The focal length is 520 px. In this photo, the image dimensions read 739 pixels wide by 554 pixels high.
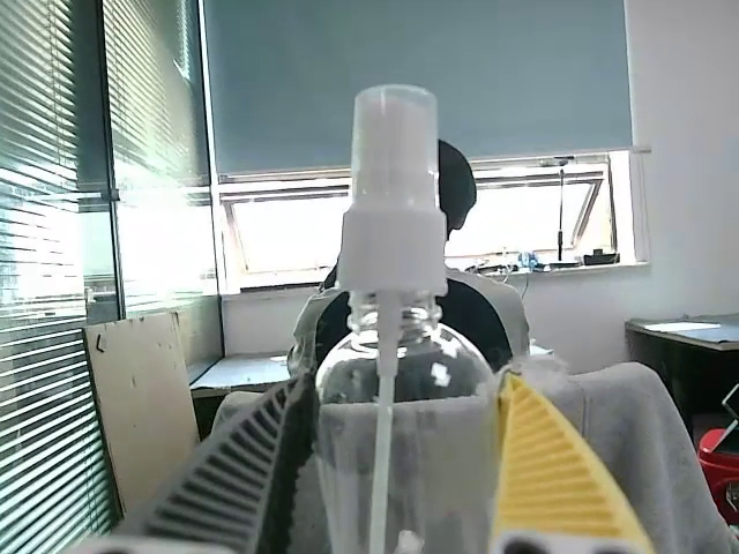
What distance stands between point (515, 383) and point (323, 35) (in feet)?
7.843

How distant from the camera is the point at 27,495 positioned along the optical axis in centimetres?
91.3

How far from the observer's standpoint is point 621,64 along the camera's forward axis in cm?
225.9

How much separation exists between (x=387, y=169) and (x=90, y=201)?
1.384 metres

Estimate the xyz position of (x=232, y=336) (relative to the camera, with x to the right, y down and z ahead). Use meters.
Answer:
(-0.645, 0.271, 2.419)

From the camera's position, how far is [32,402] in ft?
3.174

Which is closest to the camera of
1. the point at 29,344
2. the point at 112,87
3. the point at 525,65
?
the point at 29,344

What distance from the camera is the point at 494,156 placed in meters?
2.285

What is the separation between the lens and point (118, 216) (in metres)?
1.423

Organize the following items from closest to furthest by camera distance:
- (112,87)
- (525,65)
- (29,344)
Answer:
(29,344)
(112,87)
(525,65)

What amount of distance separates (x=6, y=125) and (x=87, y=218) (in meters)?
0.302

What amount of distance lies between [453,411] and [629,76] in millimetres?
2617

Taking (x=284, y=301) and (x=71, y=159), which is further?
(x=284, y=301)

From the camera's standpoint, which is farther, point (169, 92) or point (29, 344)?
point (169, 92)

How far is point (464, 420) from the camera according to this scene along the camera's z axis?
110 millimetres

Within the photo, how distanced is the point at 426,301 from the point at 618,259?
102.69 inches

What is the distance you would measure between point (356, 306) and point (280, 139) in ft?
7.580

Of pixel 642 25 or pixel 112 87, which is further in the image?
pixel 642 25

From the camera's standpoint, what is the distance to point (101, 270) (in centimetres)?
129.3

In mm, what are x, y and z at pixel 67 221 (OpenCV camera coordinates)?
(-677, -127, 1166)

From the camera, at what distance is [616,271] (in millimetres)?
2394

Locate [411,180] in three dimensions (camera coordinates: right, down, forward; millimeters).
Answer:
(8, -20, 104)

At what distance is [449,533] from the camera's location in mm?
110
